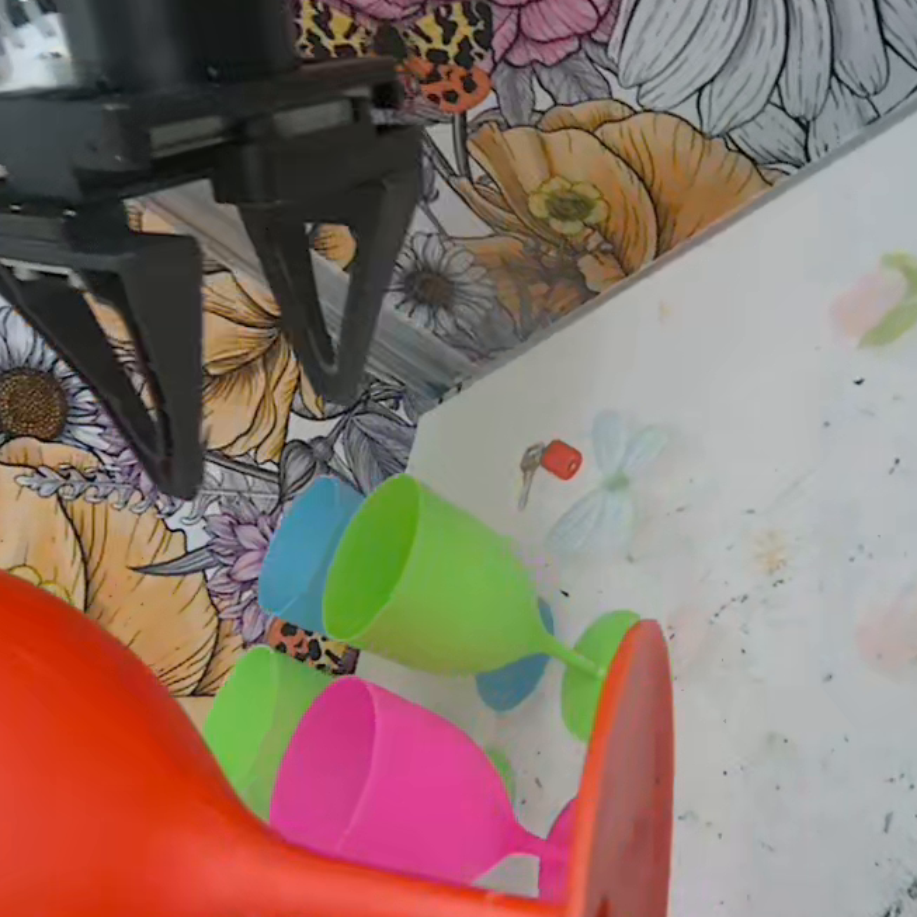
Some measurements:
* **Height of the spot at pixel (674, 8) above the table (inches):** 4.1
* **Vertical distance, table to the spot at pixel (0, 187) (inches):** 14.3
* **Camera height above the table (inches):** 14.0
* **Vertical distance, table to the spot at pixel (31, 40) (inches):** 14.7
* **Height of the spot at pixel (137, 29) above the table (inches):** 14.0
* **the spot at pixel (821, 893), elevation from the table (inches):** 0.0
